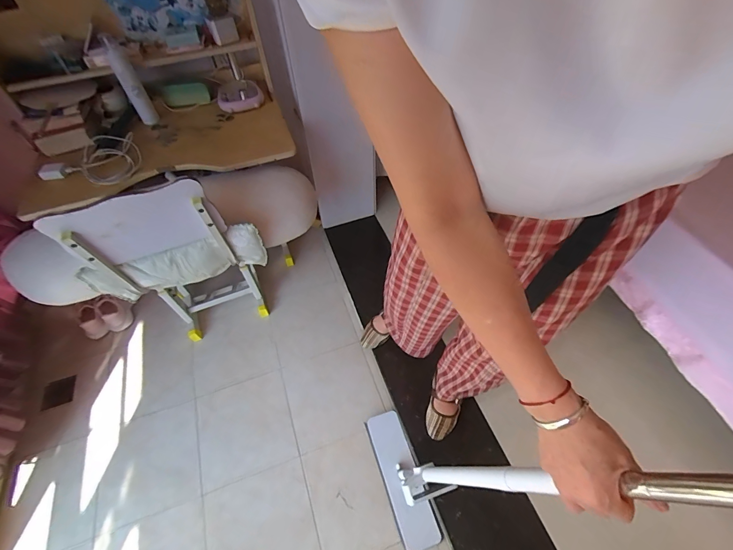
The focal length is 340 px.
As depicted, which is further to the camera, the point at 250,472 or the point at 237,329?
the point at 237,329

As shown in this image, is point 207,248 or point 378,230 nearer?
point 207,248

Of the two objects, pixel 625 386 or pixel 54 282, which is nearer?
pixel 54 282

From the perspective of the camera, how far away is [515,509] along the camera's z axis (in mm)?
916

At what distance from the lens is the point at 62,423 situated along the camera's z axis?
110.0 cm

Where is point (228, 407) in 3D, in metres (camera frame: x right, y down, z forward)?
(-0.464, 0.443, 1.144)

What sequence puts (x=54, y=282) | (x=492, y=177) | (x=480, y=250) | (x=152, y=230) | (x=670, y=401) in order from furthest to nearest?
(x=670, y=401)
(x=54, y=282)
(x=152, y=230)
(x=480, y=250)
(x=492, y=177)

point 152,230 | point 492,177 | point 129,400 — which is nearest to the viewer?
point 492,177

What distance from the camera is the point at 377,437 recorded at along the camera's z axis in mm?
1056

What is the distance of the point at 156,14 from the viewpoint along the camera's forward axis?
1.051 metres

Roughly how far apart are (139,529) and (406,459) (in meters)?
0.770

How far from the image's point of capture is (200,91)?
116.1 centimetres

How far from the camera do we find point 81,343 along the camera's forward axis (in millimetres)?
1252

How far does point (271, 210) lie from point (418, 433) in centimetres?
81.1

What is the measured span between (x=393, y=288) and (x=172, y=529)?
960 millimetres

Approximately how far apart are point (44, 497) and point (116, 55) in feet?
4.305

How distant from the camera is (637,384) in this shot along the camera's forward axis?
110.2cm

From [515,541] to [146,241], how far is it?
1222 mm

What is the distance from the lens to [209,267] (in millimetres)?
979

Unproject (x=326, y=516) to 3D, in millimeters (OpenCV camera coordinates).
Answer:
(-111, 678, 955)

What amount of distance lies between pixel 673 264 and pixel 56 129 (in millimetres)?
1805

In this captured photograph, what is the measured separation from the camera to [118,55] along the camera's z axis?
101.1cm

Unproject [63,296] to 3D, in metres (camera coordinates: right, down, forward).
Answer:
(-0.859, 0.061, 0.967)
